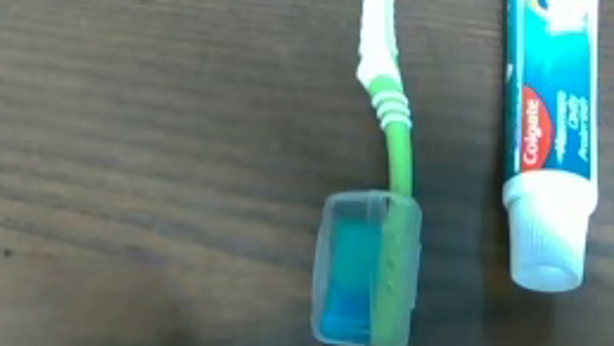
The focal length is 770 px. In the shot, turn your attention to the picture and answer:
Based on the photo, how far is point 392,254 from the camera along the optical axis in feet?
0.58

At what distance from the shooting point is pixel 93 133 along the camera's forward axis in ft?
0.69

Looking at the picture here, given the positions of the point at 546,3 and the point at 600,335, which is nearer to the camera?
the point at 600,335

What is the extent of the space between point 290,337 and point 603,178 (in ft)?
0.30

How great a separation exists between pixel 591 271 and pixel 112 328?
0.12 m

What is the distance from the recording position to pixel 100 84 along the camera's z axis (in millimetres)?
216

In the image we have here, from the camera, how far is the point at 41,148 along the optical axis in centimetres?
20.8

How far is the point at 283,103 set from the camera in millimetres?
212

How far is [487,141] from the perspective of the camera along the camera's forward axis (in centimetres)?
20.5

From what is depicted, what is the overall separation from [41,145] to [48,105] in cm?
1.3

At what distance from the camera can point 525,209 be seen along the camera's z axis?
0.585 feet

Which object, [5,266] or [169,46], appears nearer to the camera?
[5,266]

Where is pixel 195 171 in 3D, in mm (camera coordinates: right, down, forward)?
(-29, -1, 203)

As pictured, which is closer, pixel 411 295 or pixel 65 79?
pixel 411 295

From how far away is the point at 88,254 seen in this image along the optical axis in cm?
19.4

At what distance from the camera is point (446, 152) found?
204mm

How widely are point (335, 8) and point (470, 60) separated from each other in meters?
0.04

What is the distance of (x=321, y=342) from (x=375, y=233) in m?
0.03

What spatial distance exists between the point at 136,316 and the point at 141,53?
76 millimetres

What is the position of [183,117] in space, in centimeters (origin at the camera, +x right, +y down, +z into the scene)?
(-3.4, -1.5, 21.0)

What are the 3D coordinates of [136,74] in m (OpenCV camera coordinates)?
(-0.048, -0.028, 0.217)
